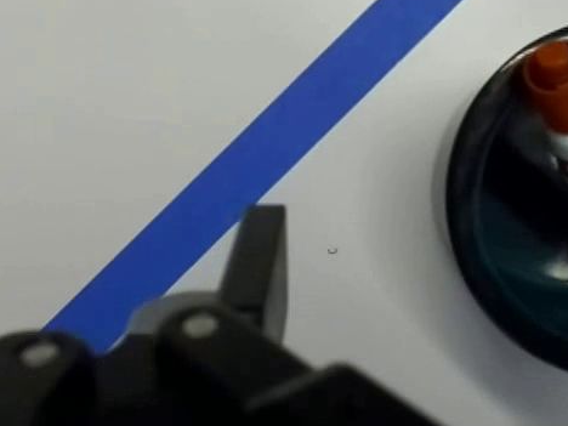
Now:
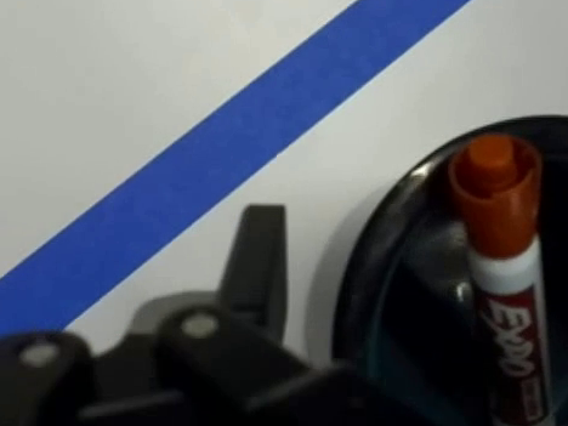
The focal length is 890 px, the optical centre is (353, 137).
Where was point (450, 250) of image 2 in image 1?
[535, 128]
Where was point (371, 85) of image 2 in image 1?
out of view
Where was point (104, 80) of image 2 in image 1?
[253, 17]
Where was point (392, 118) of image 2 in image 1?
[490, 24]
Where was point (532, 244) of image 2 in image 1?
out of view
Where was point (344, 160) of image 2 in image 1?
[452, 63]
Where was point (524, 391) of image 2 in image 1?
out of view
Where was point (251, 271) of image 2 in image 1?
on the gripper
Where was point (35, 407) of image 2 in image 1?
on the gripper
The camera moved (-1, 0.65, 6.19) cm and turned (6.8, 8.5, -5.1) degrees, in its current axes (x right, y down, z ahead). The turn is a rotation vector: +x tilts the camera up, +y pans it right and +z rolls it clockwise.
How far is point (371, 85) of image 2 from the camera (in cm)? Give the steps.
Match in image 1: out of view, so can't triangulate
Depth: about 29.4 cm
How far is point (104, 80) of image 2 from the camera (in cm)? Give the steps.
Match in image 1: (253, 17)
Lens distortion: small
With the camera's turn undone = (253, 17) rotated by (-6.8, -8.5, 5.1) degrees = (124, 107)
Parallax in y = 107 - 80 = 27 px
Pixels from centre = 107 - 137 = -30 px
Depth = (focal length * move down - pixels from centre * move ahead) / parallax = (890 * 0.65 - (-30) * 6.19) / 27 = (578.5 - (-185.7)) / 27 = 764.2 / 27 = 28.3 cm
